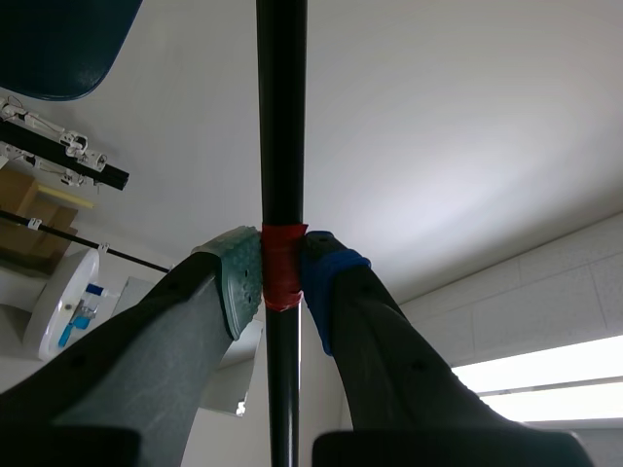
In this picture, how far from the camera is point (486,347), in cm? 197.5 cm.
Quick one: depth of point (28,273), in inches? 82.9 in.
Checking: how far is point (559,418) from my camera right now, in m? 1.539 m.
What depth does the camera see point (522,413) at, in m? 1.669 m.
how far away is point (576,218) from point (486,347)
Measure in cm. 77.7 cm.
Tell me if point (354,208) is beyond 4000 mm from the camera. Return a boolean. False
